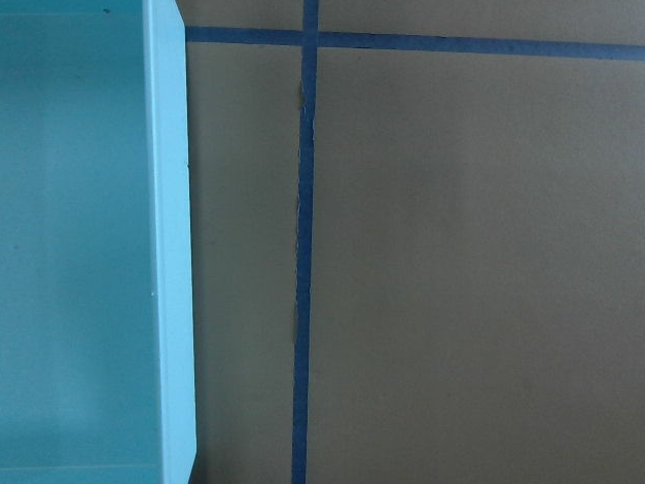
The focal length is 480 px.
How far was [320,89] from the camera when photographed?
0.33 metres

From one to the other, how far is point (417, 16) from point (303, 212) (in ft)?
0.51

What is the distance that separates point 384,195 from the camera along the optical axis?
1.088 feet

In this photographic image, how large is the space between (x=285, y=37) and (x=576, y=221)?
242mm

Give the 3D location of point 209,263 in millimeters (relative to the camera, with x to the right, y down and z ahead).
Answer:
(-78, 15, 328)

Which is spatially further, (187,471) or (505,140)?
(505,140)

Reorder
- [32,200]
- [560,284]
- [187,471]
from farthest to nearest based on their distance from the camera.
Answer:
[560,284] → [32,200] → [187,471]

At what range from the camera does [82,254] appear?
0.32 m

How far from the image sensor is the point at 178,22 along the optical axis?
28.8 cm

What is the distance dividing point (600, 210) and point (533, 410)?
0.15 meters

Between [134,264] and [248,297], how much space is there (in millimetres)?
80

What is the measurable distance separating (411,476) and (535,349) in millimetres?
128

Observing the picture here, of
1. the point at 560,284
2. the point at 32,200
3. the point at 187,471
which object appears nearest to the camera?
the point at 187,471

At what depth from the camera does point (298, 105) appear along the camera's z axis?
12.80 inches

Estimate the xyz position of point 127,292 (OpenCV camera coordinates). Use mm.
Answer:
(-133, 35, 324)

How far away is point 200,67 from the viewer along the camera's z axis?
320mm

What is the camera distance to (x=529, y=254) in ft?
1.11

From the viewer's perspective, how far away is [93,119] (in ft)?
1.04

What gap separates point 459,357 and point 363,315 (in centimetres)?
7.6

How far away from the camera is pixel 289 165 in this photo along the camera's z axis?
327 millimetres

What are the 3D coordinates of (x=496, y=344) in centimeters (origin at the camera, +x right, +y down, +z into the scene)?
(12.5, 7.4, 34.2)

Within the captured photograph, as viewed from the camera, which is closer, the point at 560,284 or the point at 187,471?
the point at 187,471
